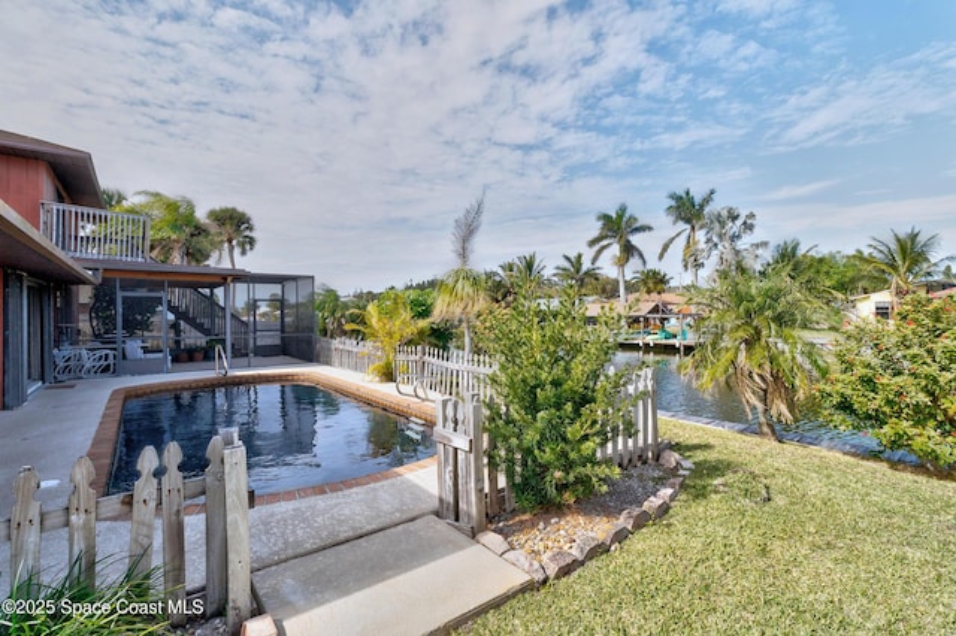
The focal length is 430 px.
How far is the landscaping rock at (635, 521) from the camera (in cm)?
317.6
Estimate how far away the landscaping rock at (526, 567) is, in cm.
266.6
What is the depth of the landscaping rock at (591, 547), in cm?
281.1
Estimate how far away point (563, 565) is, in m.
2.652
